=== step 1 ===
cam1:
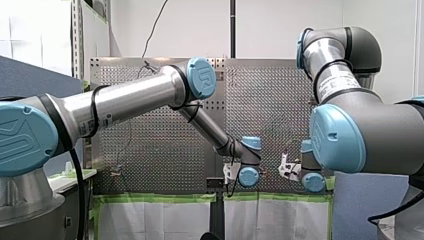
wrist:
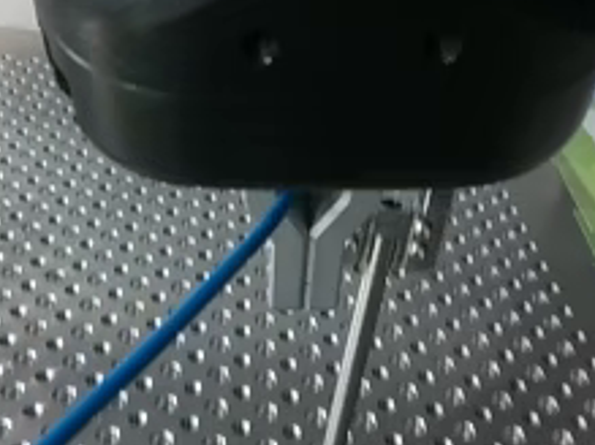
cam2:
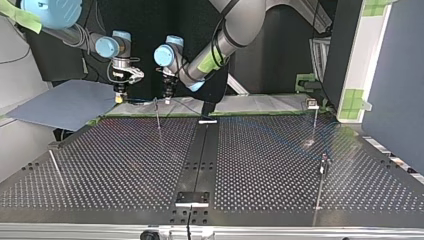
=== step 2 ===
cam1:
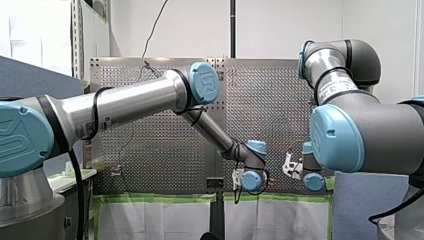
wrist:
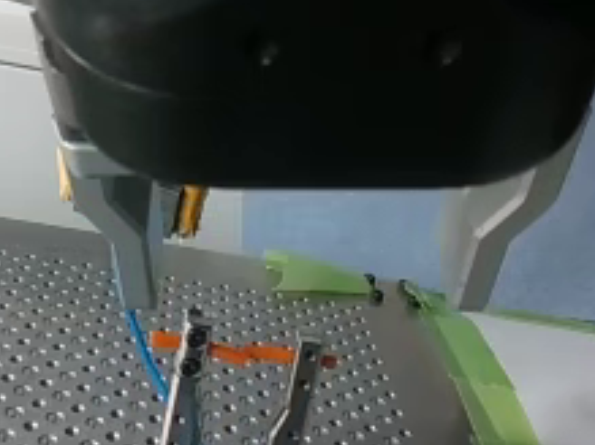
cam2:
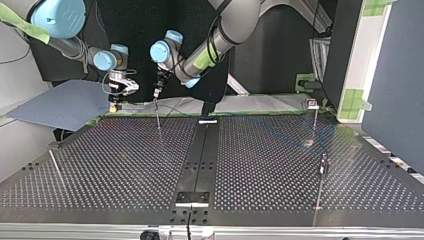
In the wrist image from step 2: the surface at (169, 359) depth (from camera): 48.4 cm
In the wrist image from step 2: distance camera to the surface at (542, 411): 52.9 cm
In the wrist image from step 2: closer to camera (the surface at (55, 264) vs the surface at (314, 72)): The surface at (314, 72)
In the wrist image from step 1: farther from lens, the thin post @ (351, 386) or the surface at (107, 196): The surface at (107, 196)
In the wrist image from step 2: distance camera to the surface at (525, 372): 57.9 cm
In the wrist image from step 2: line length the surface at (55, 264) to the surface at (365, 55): 52.8 cm
